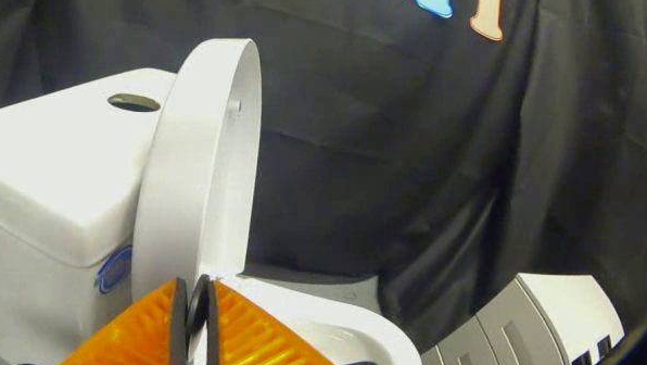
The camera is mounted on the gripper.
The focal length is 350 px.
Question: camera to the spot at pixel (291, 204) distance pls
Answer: 127.0 centimeters

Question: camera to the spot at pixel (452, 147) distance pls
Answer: 129.7 centimeters

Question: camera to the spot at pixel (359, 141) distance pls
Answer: 118.3 centimeters

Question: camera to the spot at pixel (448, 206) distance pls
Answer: 142.6 centimeters

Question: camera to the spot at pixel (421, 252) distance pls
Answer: 156.3 centimeters

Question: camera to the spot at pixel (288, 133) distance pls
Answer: 111.0 centimeters

